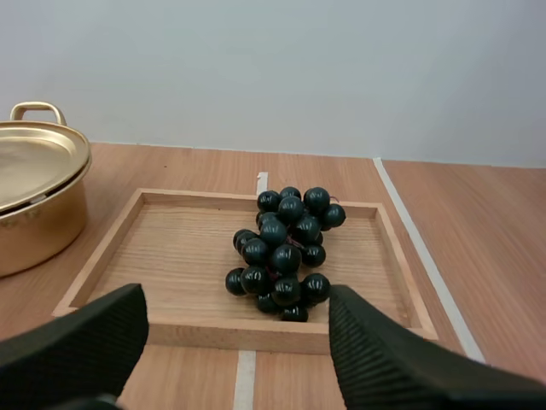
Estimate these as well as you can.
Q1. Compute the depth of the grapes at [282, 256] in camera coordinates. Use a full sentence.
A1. Along the camera's viewing axis, the grapes at [282, 256] is 231 mm out.

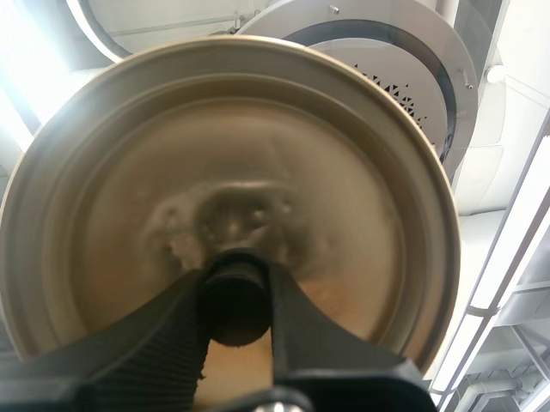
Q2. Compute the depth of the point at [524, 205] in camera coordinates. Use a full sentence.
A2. Along the camera's viewing axis, the point at [524, 205] is 1443 mm out.

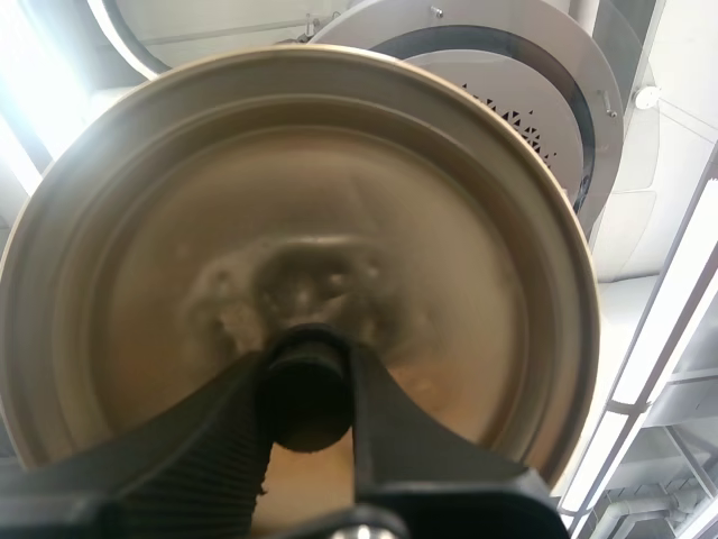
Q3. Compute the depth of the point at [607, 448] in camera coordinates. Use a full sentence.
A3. Along the camera's viewing axis, the point at [607, 448] is 2144 mm out.

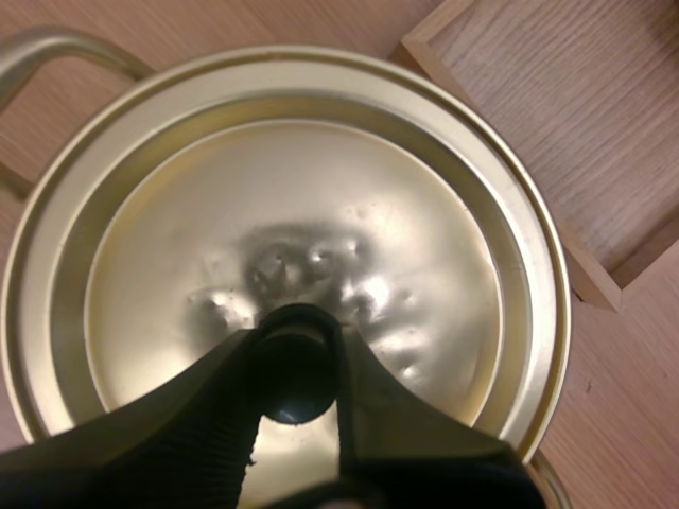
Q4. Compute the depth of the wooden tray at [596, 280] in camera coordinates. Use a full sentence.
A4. Along the camera's viewing axis, the wooden tray at [596, 280] is 191 mm out.

